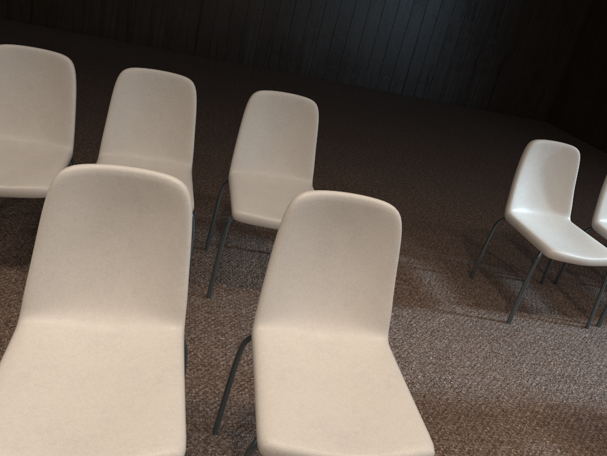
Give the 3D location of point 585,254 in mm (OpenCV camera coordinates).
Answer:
(1442, 132, 2771)

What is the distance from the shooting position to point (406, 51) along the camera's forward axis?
7.72 m

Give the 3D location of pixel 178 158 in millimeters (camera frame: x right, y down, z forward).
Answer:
(-607, -337, 2559)

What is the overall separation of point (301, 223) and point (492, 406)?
51.3 inches

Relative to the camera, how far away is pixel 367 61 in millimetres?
7693

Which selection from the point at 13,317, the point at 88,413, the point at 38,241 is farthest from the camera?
the point at 13,317

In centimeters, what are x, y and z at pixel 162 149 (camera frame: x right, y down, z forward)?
(-69, -38, 255)

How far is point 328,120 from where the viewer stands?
18.8 feet

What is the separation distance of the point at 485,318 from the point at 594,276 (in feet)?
4.22

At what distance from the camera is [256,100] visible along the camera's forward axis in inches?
100.0

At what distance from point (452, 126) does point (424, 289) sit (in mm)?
4329

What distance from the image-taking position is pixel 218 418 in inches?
72.8

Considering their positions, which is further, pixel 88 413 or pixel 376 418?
pixel 376 418

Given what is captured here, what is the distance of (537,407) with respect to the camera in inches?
93.9

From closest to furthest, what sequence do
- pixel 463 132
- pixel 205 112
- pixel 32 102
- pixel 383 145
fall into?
pixel 32 102, pixel 205 112, pixel 383 145, pixel 463 132

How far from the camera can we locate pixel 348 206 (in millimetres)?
1615

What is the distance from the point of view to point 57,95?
93.4 inches

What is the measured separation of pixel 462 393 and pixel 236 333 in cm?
98

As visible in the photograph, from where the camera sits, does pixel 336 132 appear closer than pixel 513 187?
No

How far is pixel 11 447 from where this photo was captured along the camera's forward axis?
115 cm

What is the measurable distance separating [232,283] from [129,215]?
122cm

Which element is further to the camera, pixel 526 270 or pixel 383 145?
pixel 383 145

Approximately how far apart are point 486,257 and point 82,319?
2.74 metres
